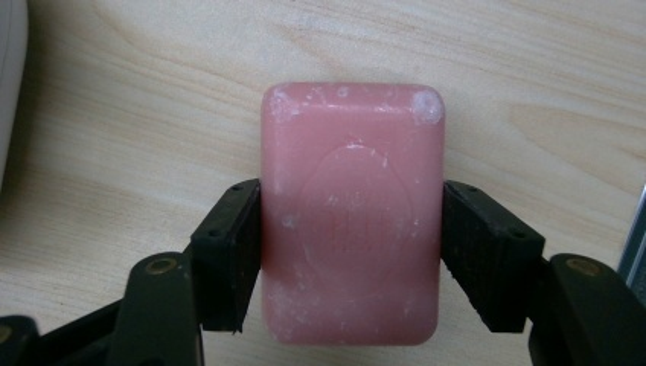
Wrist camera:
What depth does the camera see the point at column 108, row 138 at?
1) 10 in
2) 5 in
-> 2
Taking depth into account, what's the distance between the pink soap seen at column 351, row 212 and the point at column 143, row 127?
1) 5 in
2) 3 in
-> 2
Let me know the depth of the pink soap seen at column 351, row 212.
1) 1 in
2) 2 in
3) 3 in
-> 3
From where the camera is, is the point at column 279, row 34 the more distant one compared to the point at column 243, row 224?
1) No
2) Yes
-> 2
Kindly provide the distance between the point at column 243, row 224 and the point at column 32, row 270.
1) 4 in
2) 7 in
3) 11 in
-> 1
Tell me how far into the scene the point at column 287, row 211 sits, measured from the camera.
1) 5 in
2) 3 in
3) 2 in
4) 1 in
-> 2
